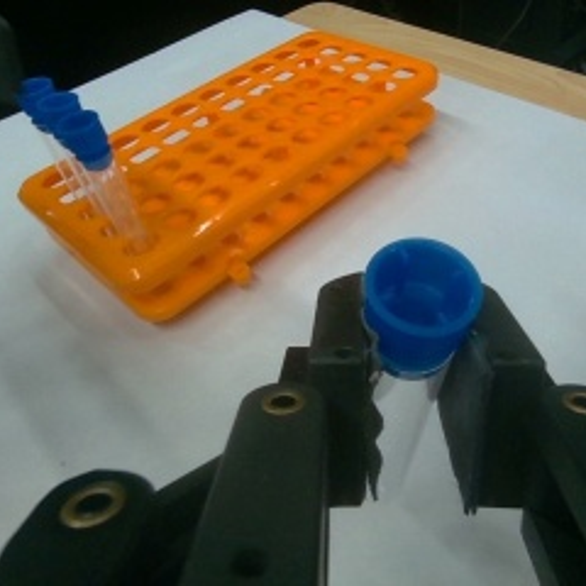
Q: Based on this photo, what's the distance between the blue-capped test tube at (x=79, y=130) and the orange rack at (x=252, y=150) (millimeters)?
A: 111 mm
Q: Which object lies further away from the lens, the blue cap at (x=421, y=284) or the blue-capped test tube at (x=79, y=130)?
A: The blue-capped test tube
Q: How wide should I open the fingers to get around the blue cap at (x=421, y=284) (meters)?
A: 0.02 m
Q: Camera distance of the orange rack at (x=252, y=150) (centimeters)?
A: 30 cm
